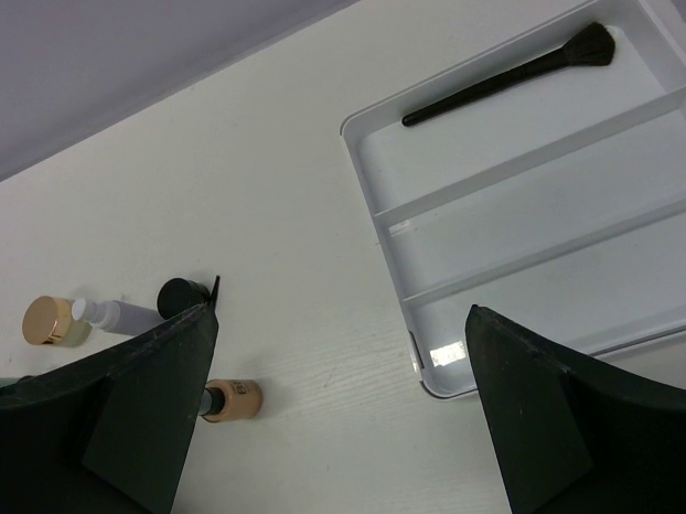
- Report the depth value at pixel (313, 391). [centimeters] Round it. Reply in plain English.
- Pixel (313, 391) appears at a camera distance of 39 cm.
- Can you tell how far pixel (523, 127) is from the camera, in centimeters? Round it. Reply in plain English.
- Looking through the camera, pixel (523, 127) is about 39 cm away.
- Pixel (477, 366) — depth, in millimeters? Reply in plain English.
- Measured from the camera, pixel (477, 366) is 135 mm away.
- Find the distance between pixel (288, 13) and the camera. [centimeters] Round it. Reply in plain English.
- The z-distance from the camera to pixel (288, 13) is 53 cm.
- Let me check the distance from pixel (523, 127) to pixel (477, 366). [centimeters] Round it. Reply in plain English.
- The real-world distance between pixel (523, 127) and pixel (477, 366) is approximately 31 cm.
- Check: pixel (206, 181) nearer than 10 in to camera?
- nope
